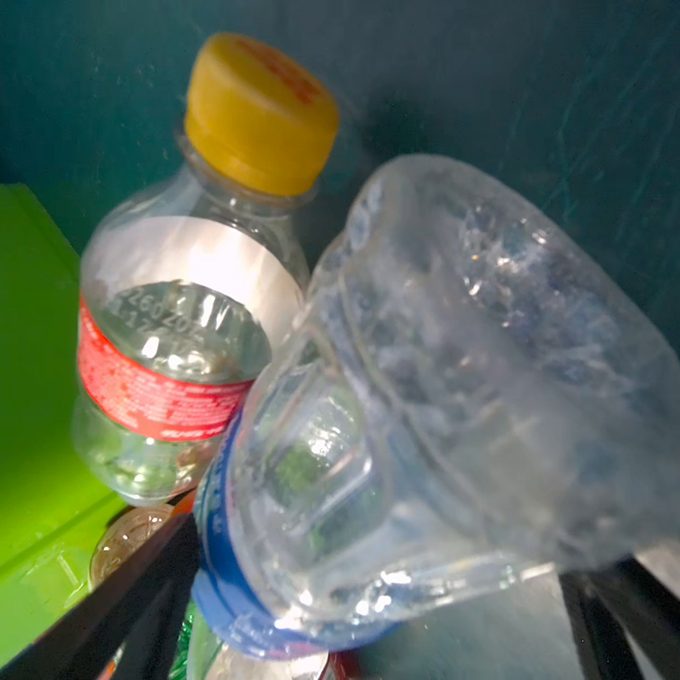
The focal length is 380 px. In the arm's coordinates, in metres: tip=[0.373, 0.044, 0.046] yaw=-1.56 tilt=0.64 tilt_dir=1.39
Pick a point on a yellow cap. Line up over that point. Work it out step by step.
Yellow cap: at (262, 117)
Going straight down, the gripper lands at: (429, 444)
Error right in the image ≈ -0.023 m
Error up in the image ≈ 0.087 m
Image right, in the arm's axes = (cos(yaw), sin(yaw)) = (cos(-1.56), sin(-1.56)) = (0.011, -1.000)
Image up, in the arm's axes = (-sin(yaw), cos(yaw)) = (1.000, 0.011)
Move = error right × image right + error up × image up = -0.023 × (0.011, -1.000) + 0.087 × (1.000, 0.011) = (0.087, 0.024) m
Target = tip + move = (0.373, 0.044) + (0.087, 0.024) = (0.460, 0.068) m
Length of the move = √(0.087² + 0.024²) = 0.090 m
Lined up before moving (within 0.02 m)? 0.090 ≥ 0.02, so no
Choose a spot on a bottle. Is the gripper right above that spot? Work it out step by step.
Bottle: at (194, 277)
Going straight down, the gripper lands at: (429, 444)
Error right in the image ≈ -0.042 m
Error up in the image ≈ 0.055 m
Image right, in the arm's axes = (cos(yaw), sin(yaw)) = (cos(-1.56), sin(-1.56)) = (0.011, -1.000)
Image up, in the arm's axes = (-sin(yaw), cos(yaw)) = (1.000, 0.011)
Move = error right × image right + error up × image up = -0.042 × (0.011, -1.000) + 0.055 × (1.000, 0.011) = (0.055, 0.043) m
Target = tip + move = (0.373, 0.044) + (0.055, 0.043) = (0.428, 0.087) m
Length of the move = √(0.055² + 0.043²) = 0.070 m
Lined up (within 0.02 m)? 0.070 ≥ 0.02, so no
